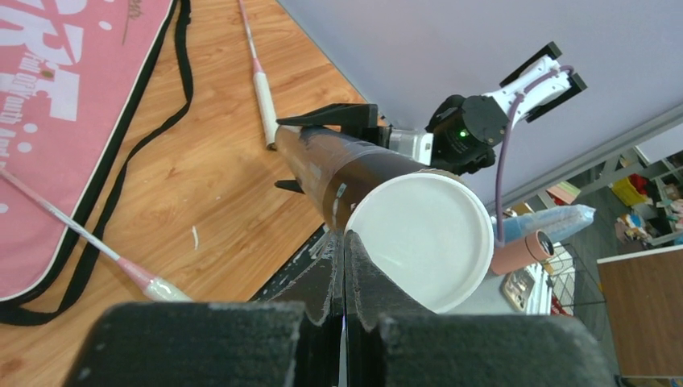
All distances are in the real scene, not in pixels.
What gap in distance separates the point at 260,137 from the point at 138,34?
0.245m

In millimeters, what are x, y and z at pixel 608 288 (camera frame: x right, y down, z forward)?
(2492, 872, 3289)

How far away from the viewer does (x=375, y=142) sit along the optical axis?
36.4cm

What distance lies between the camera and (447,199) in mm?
142

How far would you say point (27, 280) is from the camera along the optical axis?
335 mm

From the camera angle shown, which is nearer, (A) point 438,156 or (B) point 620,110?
(A) point 438,156

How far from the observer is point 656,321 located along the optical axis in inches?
112.18

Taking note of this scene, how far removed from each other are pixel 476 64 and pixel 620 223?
4955mm

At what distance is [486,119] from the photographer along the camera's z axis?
1.137 ft

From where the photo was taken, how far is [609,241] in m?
3.965

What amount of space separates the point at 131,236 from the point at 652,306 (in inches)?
154.33

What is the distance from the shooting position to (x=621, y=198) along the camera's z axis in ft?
16.012

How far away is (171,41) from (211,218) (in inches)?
13.02

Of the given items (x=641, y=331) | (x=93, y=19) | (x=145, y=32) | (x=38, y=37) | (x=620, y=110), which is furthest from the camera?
(x=641, y=331)

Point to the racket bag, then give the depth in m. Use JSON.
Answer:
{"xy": [56, 121], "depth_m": 0.413}

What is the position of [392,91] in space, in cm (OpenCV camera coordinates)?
(11.4, -26.8, 88.4)

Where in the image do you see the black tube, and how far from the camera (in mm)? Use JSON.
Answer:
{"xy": [346, 165], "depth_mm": 184}

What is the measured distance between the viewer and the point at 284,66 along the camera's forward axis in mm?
739

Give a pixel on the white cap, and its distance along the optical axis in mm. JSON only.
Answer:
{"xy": [420, 238], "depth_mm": 146}

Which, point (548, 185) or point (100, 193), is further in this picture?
point (548, 185)
